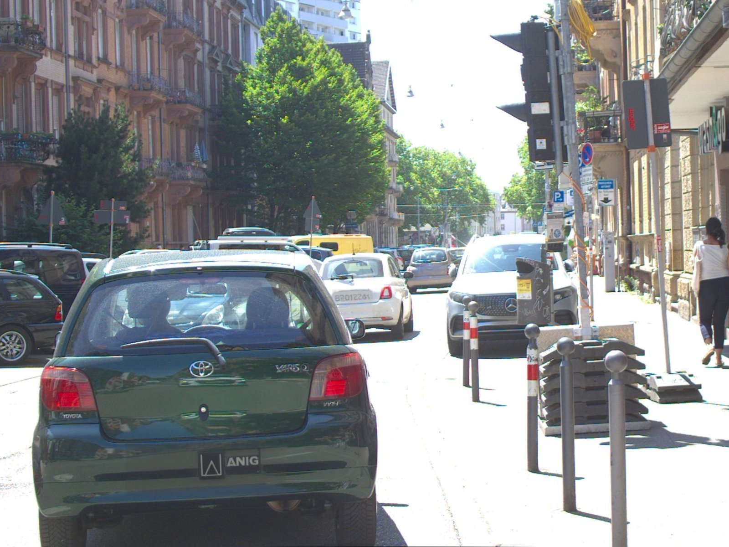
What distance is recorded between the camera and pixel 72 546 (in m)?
7.20

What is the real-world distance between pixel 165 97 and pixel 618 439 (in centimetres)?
6481

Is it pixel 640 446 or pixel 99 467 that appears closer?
pixel 99 467

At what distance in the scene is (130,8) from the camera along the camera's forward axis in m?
67.8

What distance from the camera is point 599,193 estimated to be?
4692 cm

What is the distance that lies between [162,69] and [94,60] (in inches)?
454

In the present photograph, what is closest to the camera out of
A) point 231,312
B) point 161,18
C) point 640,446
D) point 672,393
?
point 231,312

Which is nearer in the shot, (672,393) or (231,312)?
(231,312)

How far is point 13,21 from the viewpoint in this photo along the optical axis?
50680 mm

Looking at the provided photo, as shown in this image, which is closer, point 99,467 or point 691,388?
point 99,467

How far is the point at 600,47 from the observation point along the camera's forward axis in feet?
147

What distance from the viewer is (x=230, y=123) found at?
8000cm

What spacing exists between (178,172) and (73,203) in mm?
24144

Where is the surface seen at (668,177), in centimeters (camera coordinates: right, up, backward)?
(546, 171, -2800)

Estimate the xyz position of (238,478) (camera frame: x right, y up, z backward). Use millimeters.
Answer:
(-566, -912, -7015)

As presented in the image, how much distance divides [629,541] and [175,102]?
69.2 meters

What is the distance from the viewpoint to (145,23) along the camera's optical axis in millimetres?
74163

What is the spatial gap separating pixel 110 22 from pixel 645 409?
5682 cm

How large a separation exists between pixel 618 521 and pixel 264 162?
234 ft

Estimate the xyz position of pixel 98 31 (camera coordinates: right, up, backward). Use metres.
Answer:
(-11.16, 10.06, -65.49)

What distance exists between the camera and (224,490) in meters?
6.96

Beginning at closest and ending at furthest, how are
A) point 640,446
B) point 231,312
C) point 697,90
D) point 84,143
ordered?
1. point 231,312
2. point 640,446
3. point 697,90
4. point 84,143

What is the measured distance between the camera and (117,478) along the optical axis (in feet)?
21.9
